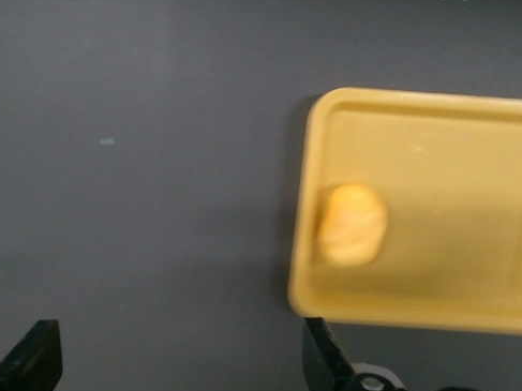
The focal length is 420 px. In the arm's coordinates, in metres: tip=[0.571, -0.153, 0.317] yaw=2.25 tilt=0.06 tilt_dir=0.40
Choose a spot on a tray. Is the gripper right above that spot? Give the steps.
Tray: pixel (463, 153)
Going straight down, the gripper lands at: (205, 201)
Offset right in the image: about 0.293 m
Offset up in the image: about 0.049 m
Image right, in the arm's axes = (cos(yaw), sin(yaw)) = (cos(2.25), sin(2.25)) = (-0.628, 0.778)
Image up, in the arm's axes = (-sin(yaw), cos(yaw)) = (-0.778, -0.628)
Move = offset right * image right + offset up * image up = 0.293 * (-0.628, 0.778) + 0.049 * (-0.778, -0.628) = (-0.222, 0.197) m
New position = tip + move = (0.571, -0.153) + (-0.222, 0.197) = (0.349, 0.044) m
Distance to move = sqrt((-0.222)^2 + 0.197^2) = 0.297 m
Lined up (within 0.02 m)? 0.297 >= 0.02, so no
